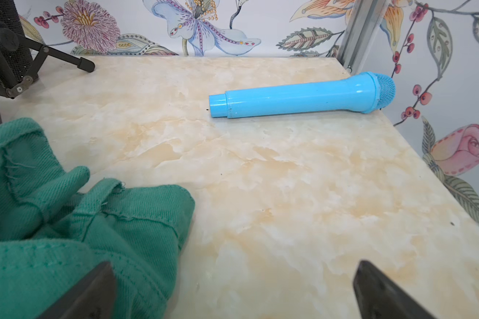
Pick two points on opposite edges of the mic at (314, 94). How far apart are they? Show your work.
Actual span ≈ 23.0 cm
Opposite edges: (209, 98), (395, 91)
Span in pixels = sqrt((395 - 209)^2 + (98 - 91)^2) = 186 px
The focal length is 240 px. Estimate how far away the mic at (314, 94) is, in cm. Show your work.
Depth = focal length * actual span / span in pixels = 240 * 23.0 / 186 = 29.7 cm
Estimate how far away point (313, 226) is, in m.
0.21
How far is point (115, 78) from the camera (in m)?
0.35
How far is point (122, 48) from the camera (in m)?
0.43
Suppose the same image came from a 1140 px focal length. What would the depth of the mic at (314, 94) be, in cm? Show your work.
Depth = focal length * actual span / span in pixels = 1140 * 23.0 / 186 = 141.0 cm
